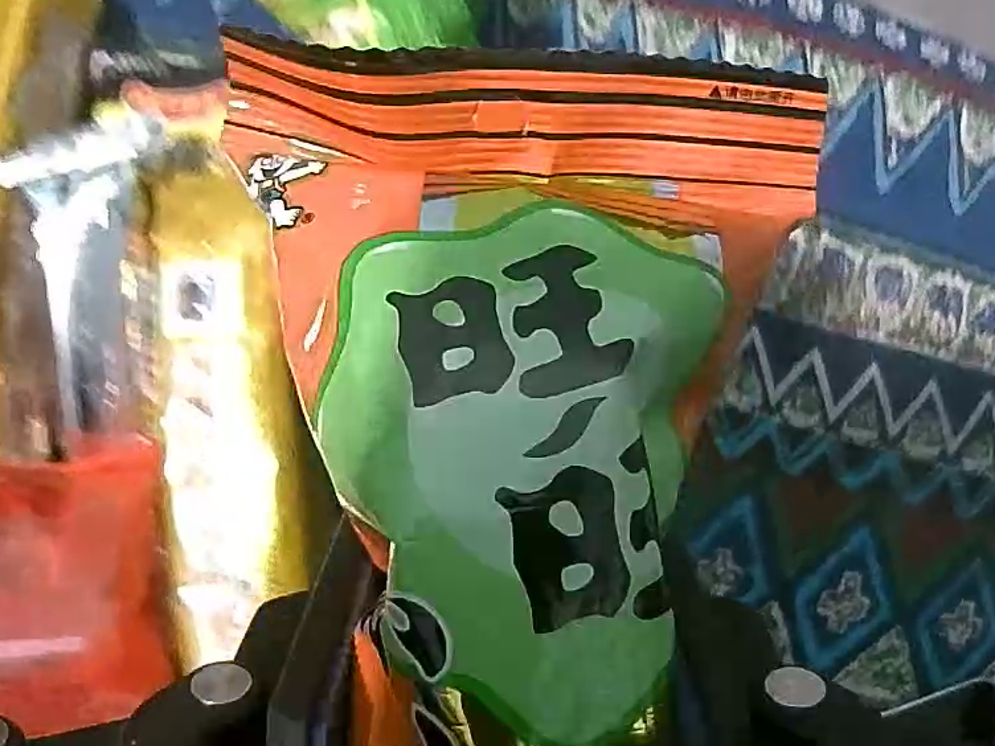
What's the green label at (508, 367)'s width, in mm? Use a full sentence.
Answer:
The span of the green label at (508, 367) from edge to edge is 40 mm.
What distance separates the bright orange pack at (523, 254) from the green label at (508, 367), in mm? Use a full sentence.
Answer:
The 3D distance between the bright orange pack at (523, 254) and the green label at (508, 367) comes to 13 mm.
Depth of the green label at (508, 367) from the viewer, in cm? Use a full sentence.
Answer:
The camera is separated from the green label at (508, 367) by 8.5 cm.
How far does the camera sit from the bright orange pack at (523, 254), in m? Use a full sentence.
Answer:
The range from the camera to the bright orange pack at (523, 254) is 0.089 m.
